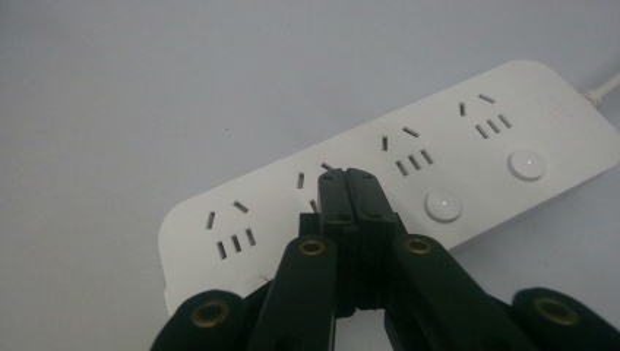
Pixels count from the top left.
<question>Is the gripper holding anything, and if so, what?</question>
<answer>The gripper's jaws look closed with nothing visible between them.</answer>
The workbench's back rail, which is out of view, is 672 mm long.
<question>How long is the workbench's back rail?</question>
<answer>672 mm</answer>
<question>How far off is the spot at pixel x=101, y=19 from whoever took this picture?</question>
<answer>about 9.6 inches</answer>
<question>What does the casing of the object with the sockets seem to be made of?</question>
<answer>It seems to be made of smooth plastic.</answer>
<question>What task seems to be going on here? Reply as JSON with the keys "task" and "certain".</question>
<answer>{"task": "possibly pressing a button on the power strip", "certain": false}</answer>
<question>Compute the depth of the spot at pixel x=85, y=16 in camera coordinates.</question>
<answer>about 9.7 inches</answer>
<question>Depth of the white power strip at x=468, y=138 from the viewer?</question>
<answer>about 5.6 inches</answer>
